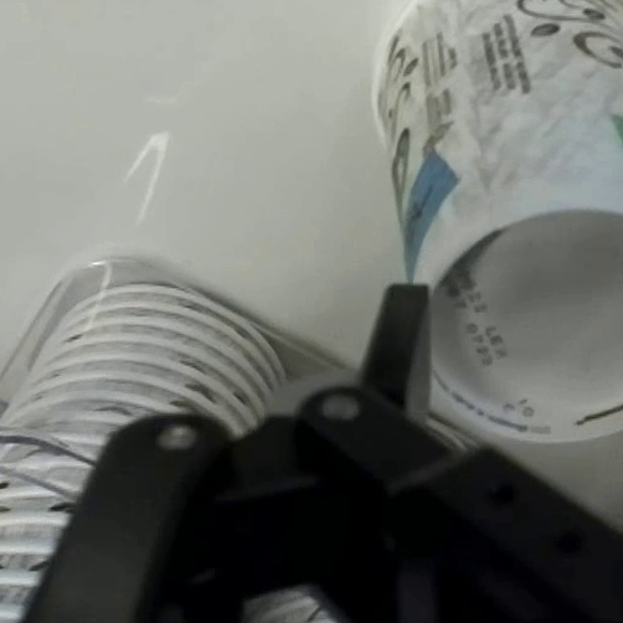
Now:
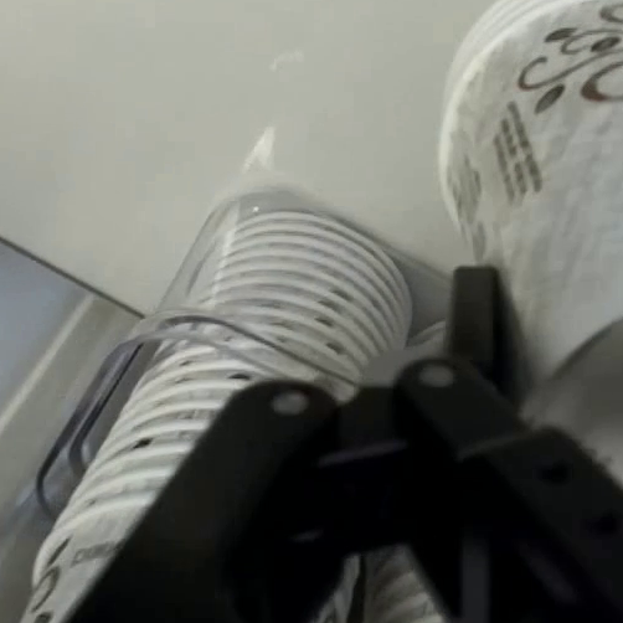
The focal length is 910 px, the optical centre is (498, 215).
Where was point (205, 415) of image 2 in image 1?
[18, 557]
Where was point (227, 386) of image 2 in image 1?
[49, 520]
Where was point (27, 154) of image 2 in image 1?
out of view
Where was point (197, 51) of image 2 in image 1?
[46, 103]
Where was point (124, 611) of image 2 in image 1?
on the gripper
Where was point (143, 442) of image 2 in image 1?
out of view
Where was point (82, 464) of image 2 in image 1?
out of view
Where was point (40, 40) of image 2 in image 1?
out of view
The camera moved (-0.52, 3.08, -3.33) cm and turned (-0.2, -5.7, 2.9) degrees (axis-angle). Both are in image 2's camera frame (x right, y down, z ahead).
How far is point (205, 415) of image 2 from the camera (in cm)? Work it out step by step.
Same point in image 1: (18, 557)
Lens distortion: small
Corrected for the turn = (18, 557) rotated by (0.2, 5.7, -2.9) degrees = (145, 559)
Parallax in y = 559 - 415 = 144 px
Pixels from centre = 559 - 215 = 344 px
Depth = (focal length × move down - pixels from centre × move ahead) / parallax = (910 × 3.08 - 344 × (-3.33)) / 144 = (2802.8 - (-1145.52)) / 144 = 3948.32 / 144 = 27.4 cm
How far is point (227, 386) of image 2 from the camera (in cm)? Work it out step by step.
Same point in image 1: (49, 520)
Lens distortion: small
Corrected for the turn = (49, 520) rotated by (0.2, 5.7, -2.9) degrees = (172, 523)
Parallax in y = 523 - 386 = 137 px
Pixels from centre = 523 - 215 = 308 px
Depth = (focal length × move down - pixels from centre × move ahead) / parallax = (910 × 3.08 - 308 × (-3.33)) / 137 = (2802.8 - (-1025.64)) / 137 = 3828.44 / 137 = 27.9 cm
